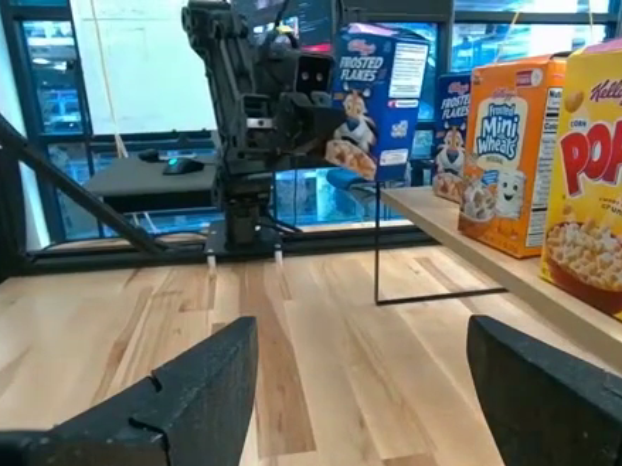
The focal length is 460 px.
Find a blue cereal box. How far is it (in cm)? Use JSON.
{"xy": [380, 51], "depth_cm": 38.5}
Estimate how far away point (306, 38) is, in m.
1.175
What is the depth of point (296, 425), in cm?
37.3
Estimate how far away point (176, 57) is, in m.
2.999
